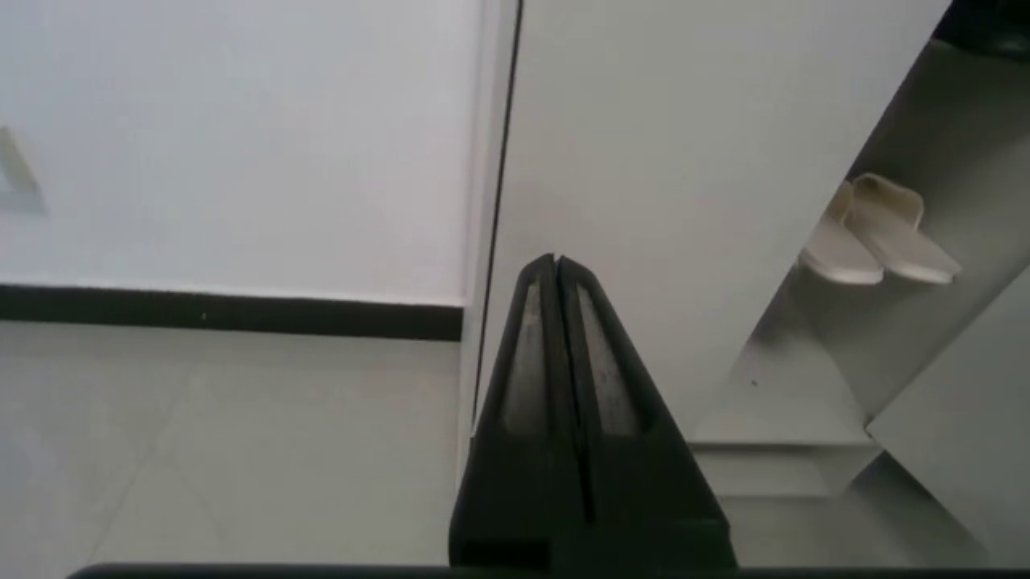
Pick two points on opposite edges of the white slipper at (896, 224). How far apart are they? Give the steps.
Real size ≈ 13.7 cm
Edge pixels: (855, 180), (949, 282)
Size in the image = √((949 - 855)² + (282 - 180)²) = 139 px
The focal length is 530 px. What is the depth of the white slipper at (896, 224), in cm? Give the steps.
Depth = focal length × real size / size in the image = 530 × 13.7 / 139 = 52.2 cm
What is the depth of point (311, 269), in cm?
71.9
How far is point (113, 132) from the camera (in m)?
0.584
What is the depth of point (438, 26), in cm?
52.7
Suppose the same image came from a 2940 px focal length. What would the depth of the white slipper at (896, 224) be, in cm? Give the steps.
Depth = focal length × real size / size in the image = 2940 × 13.7 / 139 = 289.8 cm
